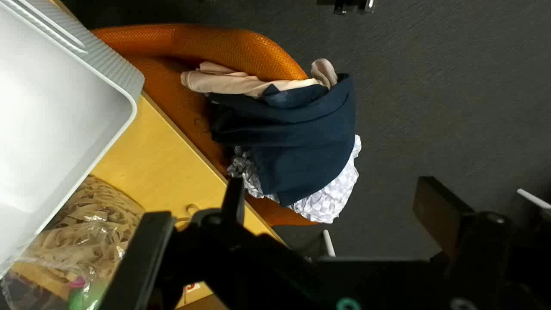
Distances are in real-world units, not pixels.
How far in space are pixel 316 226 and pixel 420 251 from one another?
2.482ft

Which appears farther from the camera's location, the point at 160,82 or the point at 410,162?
the point at 410,162

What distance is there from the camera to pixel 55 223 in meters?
0.47

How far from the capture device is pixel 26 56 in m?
0.47

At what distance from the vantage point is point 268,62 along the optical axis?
53.1 centimetres

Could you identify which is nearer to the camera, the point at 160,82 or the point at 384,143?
the point at 160,82

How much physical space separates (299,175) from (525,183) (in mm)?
1906

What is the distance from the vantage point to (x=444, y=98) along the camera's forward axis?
4.868 ft

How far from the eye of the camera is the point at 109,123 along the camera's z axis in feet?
1.76

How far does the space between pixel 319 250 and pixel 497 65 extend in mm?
1276

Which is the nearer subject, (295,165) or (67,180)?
(67,180)

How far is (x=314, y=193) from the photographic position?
64.5 cm

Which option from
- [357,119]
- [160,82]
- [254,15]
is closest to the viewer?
[160,82]

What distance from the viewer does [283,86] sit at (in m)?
0.53

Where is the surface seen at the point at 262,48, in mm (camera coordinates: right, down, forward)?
(-25, -180, 525)

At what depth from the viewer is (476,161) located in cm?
170.1

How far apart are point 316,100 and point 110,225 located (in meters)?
0.39

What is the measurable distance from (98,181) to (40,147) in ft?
0.34

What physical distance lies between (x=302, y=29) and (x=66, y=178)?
38.62 inches

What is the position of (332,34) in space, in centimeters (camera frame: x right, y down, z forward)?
(22.0, -48.3, 124.9)

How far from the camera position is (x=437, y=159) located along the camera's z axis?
1639 millimetres

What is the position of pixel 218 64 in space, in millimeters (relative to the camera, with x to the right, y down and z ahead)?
(-111, -175, 601)

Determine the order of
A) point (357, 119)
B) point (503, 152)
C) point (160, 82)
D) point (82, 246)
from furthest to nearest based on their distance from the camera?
point (503, 152) > point (357, 119) > point (160, 82) > point (82, 246)
